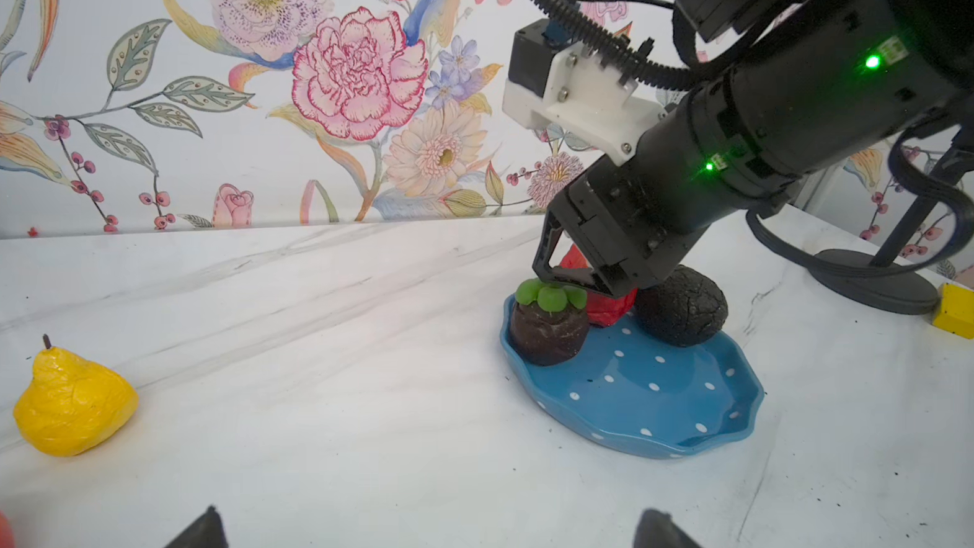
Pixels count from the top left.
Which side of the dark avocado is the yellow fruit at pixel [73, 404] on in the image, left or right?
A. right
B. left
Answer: B. left
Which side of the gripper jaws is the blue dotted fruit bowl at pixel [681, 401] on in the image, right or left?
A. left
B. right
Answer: B. right
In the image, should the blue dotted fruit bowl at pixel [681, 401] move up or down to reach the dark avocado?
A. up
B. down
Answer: A. up
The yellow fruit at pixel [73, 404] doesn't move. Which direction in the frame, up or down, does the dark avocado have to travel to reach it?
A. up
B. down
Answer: B. down
